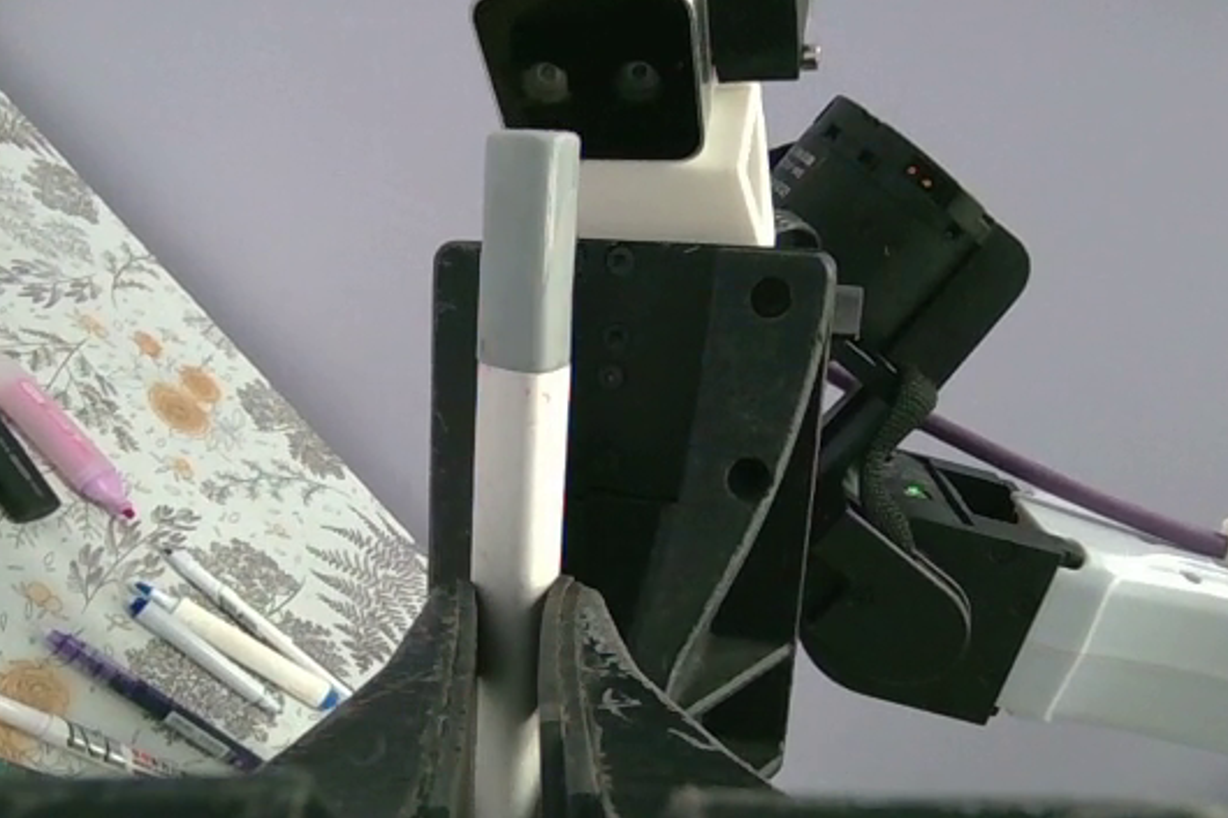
What width must the gripper clear to close on the grey cap? Report lengths in mm. 11 millimeters
Between the grey cap at pixel (527, 156) and the thin white pen at pixel (214, 589), how far is it? Report lengths in mm. 418 millimeters
Which is closest to the camera between the grey cap and the thin white pen at pixel (214, 589)? The grey cap
Roughly how long would you say the grey cap is? Report lengths in mm. 27 millimeters
